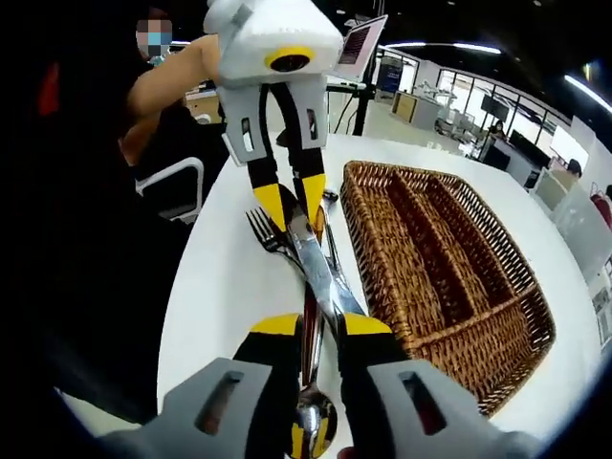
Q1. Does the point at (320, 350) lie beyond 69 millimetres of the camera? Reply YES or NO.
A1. YES

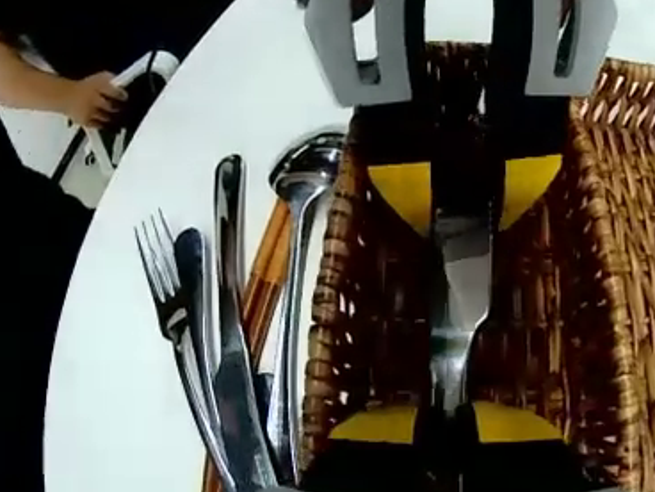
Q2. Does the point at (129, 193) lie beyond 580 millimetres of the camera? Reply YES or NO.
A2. NO

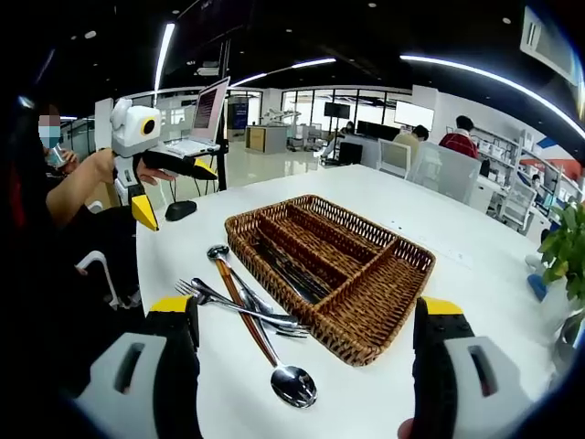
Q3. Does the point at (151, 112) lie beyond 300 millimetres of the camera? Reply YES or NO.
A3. NO

